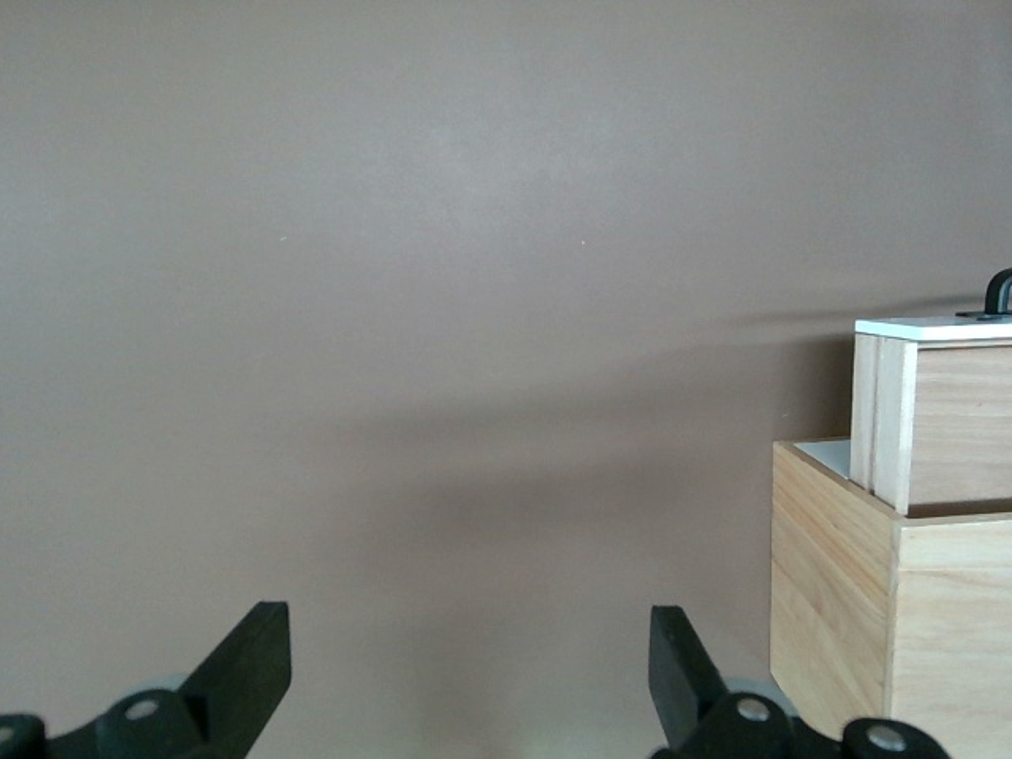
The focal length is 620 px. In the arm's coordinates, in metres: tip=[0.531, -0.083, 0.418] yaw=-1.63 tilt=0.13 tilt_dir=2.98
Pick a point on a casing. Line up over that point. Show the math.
Casing: pixel (878, 601)
Where the gripper would land: (506, 353)
Offset right in the picture ≈ 0.265 m
Offset up in the picture ≈ -0.153 m
Picture right, in the arm's axes = (cos(yaw), sin(yaw)) = (cos(-1.63), sin(-1.63)) = (-0.059, -0.998)
Picture up, in the arm's axes = (-sin(yaw), cos(yaw)) = (0.998, -0.059)
Move = offset right × picture right + offset up × picture up = 0.265 × (-0.059, -0.998) + (-0.153) × (0.998, -0.059) = (-0.168, -0.255) m
New position = tip + move = (0.531, -0.083) + (-0.168, -0.255) = (0.363, -0.338) m
Length of the move = √((-0.168)² + (-0.255)²) = 0.305 m
Lined up already (within 0.02 m)? 0.305 ≥ 0.02, so no
